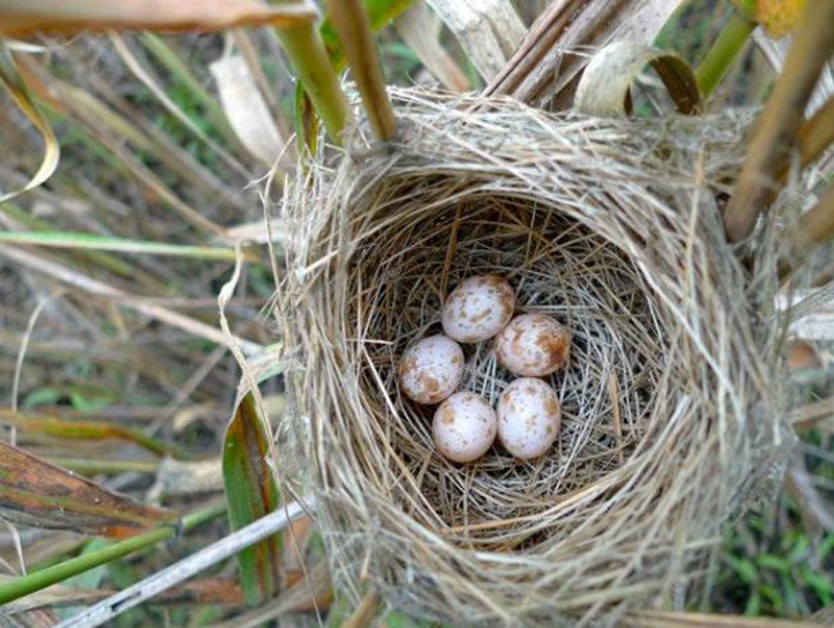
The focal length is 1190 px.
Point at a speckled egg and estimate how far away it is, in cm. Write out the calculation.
Pixel: (528, 418)
Edges: (526, 458), (531, 378)
Apparent size = sqrt((531 - 526)^2 + (458 - 378)^2) = 80 px
Physical size ≈ 1.7 cm
Distance = focal length * physical size / apparent size = 1190 * 1.7 / 80 = 25.3 cm
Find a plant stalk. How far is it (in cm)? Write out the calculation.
Pixel: (317, 77)
Edges: (294, 27), (341, 142)
Apparent size = sqrt((341 - 294)^2 + (142 - 27)^2) = 124 px
Physical size ≈ 1.9 cm
Distance = focal length * physical size / apparent size = 1190 * 1.9 / 124 = 18.2 cm
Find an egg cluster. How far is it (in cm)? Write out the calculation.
Pixel: (511, 351)
Edges: (481, 276), (485, 452)
Apparent size = sqrt((485 - 481)^2 + (452 - 276)^2) = 176 px
Physical size ≈ 3.6 cm
Distance = focal length * physical size / apparent size = 1190 * 3.6 / 176 = 24.3 cm
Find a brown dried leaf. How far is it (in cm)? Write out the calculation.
Pixel: (624, 72)
Edges: (580, 82), (694, 76)
Apparent size = sqrt((694 - 580)^2 + (82 - 76)^2) = 114 px
Physical size ≈ 1.9 cm
Distance = focal length * physical size / apparent size = 1190 * 1.9 / 114 = 19.8 cm
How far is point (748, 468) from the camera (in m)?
0.191
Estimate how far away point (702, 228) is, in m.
0.196
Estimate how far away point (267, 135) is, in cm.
26.5
